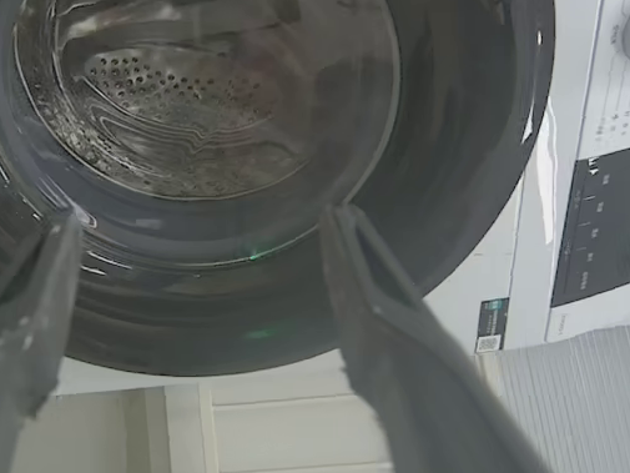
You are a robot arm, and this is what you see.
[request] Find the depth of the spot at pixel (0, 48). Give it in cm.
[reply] 41.9
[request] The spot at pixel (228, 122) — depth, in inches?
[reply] 20.1
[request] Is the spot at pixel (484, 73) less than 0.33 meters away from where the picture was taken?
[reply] no
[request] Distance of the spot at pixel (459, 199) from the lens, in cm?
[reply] 47.5
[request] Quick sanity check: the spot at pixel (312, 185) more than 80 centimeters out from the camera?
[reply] no
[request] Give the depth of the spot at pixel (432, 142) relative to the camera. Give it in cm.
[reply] 45.9
